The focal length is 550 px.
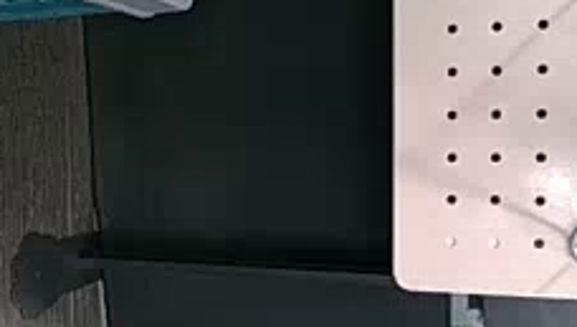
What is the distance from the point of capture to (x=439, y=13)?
0.364 m

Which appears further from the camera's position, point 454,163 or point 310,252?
point 310,252

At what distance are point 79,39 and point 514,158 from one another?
35.4 cm

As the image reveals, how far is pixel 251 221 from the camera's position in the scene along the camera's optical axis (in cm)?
43.6

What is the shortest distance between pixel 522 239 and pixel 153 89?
30.3 centimetres

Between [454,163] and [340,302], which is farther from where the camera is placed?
[340,302]

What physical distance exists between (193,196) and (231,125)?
66 mm

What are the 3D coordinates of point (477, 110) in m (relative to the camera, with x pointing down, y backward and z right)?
(-0.036, -0.361, 0.127)

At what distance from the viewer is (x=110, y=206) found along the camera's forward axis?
47.1 cm

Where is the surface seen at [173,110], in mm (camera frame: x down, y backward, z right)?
(-43, -448, -92)

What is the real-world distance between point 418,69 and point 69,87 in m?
0.276

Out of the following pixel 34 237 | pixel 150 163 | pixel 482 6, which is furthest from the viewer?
pixel 150 163

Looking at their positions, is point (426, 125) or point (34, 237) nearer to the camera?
point (426, 125)

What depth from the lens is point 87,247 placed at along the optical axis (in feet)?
1.532

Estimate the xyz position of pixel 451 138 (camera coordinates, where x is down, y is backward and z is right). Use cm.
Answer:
(-1.7, -36.7, 11.1)

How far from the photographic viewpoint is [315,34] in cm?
41.0

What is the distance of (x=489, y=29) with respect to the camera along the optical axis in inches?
14.00

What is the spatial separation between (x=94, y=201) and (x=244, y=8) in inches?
8.12

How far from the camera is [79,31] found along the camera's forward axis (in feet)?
1.518

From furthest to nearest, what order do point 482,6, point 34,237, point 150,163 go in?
1. point 150,163
2. point 34,237
3. point 482,6

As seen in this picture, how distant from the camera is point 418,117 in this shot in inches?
14.66

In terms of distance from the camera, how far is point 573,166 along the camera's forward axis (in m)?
0.346

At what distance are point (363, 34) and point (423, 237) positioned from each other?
15.4cm
